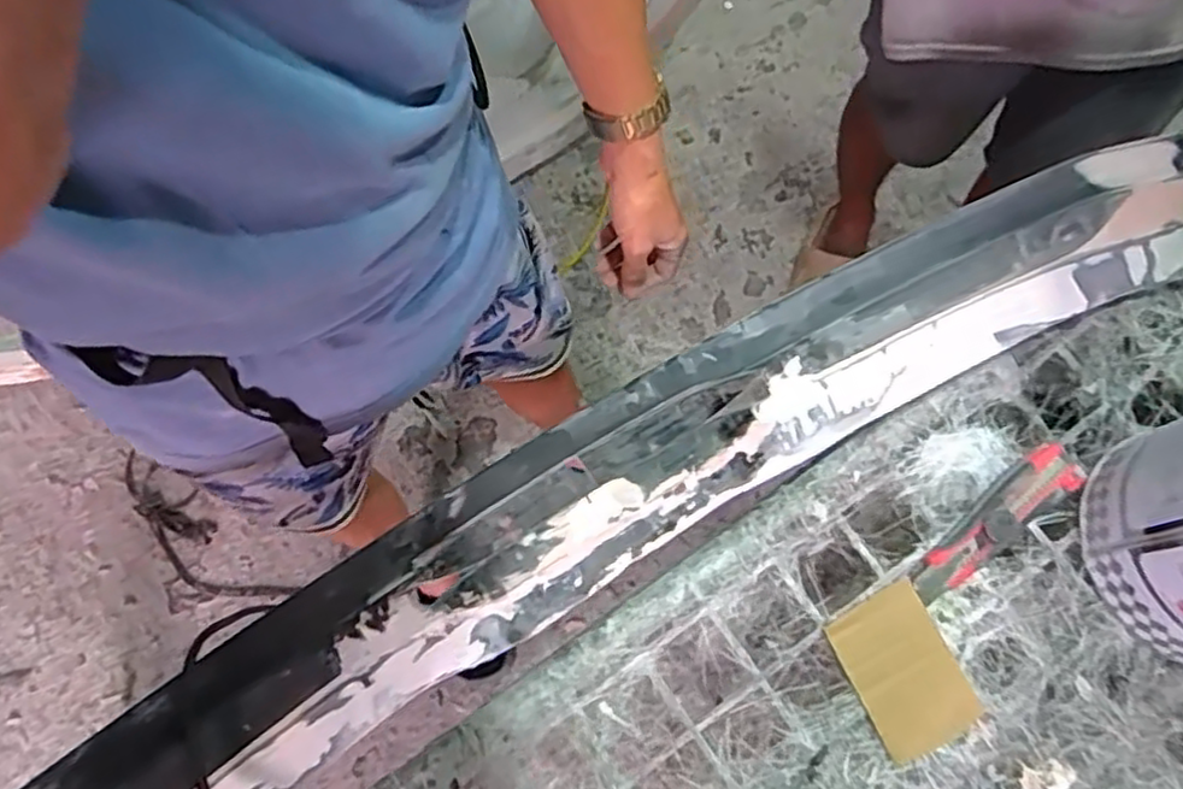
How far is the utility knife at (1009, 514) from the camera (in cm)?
53.0
